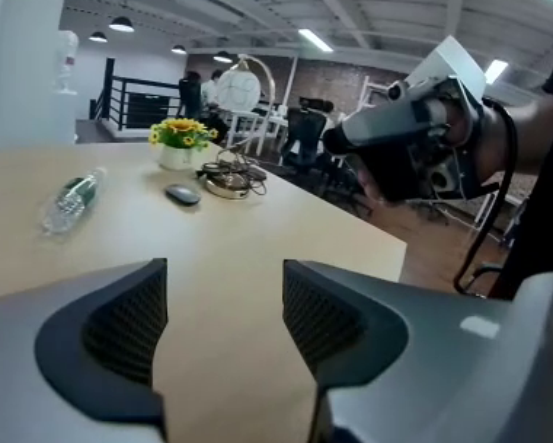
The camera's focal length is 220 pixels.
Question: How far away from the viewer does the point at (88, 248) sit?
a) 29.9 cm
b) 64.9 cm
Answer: a

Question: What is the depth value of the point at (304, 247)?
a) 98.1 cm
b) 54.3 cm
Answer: b

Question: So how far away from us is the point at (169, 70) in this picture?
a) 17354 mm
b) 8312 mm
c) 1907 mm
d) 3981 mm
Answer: d

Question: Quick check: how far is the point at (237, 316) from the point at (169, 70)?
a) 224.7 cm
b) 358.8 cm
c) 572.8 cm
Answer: c

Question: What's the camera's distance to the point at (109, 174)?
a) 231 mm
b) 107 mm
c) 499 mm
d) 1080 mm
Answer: c

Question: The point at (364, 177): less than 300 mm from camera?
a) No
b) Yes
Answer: b

